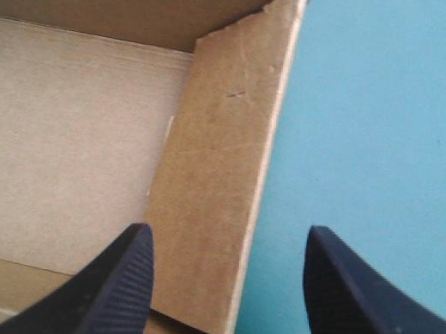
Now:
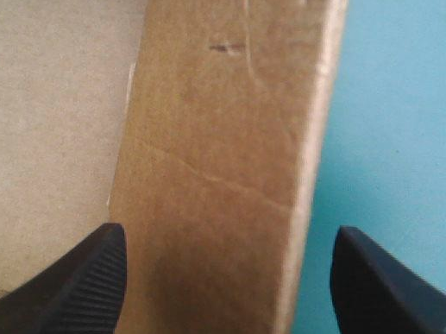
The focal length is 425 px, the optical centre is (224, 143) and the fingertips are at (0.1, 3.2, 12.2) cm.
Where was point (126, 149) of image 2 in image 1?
[165, 159]
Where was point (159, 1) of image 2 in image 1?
[193, 83]
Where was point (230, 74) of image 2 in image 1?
[237, 104]
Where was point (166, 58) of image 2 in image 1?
[198, 107]
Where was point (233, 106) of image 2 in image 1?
[238, 116]
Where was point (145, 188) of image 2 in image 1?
[180, 172]
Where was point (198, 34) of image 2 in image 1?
[219, 92]
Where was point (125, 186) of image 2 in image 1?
[165, 178]
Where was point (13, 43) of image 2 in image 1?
[87, 107]
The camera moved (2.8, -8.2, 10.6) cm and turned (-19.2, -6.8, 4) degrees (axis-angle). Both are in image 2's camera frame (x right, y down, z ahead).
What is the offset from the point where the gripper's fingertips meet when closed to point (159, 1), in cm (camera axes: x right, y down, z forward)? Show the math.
Match in image 1: (193, 83)
Lens distortion: small
Without the rotation = (193, 83) rotated by (19.2, 6.8, -4) degrees = (233, -75)
Shift in y = -75 - 1 = -76 px
Pixels from centre = -75 - 143 = -218 px
Depth = (focal length × move down - pixels from centre × move ahead) / shift = (425 × (-8.2) - (-218) × 10.6) / (-76) = (-3485 - (-2310.8)) / (-76) = -1174.2 / (-76) = 15.5 cm
Right of the camera = (x - centre x) × depth / focal length = (159 - 224) × 15.5 / 425 = -2.4 cm
Down from the camera = (y - centre y) × depth / focal length = (1 - 143) × 15.5 / 425 = -5.2 cm
Offset = (right, down, depth) - fingertips = (-2.4, -5.2, 15.5) - (0.1, 3.2, 12.2) = (-2.5, -8.4, 3.3) cm
Between the fingers? no
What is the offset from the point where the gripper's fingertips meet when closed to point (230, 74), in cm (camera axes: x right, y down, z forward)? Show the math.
Match in image 1: (237, 104)
Lens distortion: small
Without the rotation = (237, 104) rotated by (19.2, 6.8, -4) degrees = (284, -54)
Shift in y = -54 - 74 = -128 px
Pixels from centre = -54 - 143 = -197 px
Depth = (focal length × move down - pixels from centre × move ahead) / shift = (425 × (-8.2) - (-197) × 10.6) / (-128) = (-3485 - (-2088.2)) / (-128) = -1396.8 / (-128) = 10.9 cm
Right of the camera = (x - centre x) × depth / focal length = (230 - 224) × 10.9 / 425 = 0.2 cm
Down from the camera = (y - centre y) × depth / focal length = (74 - 143) × 10.9 / 425 = -1.8 cm
Offset = (right, down, depth) - fingertips = (0.2, -1.8, 10.9) - (0.1, 3.2, 12.2) = (0.1, -5.0, -1.3) cm
Between the fingers? no
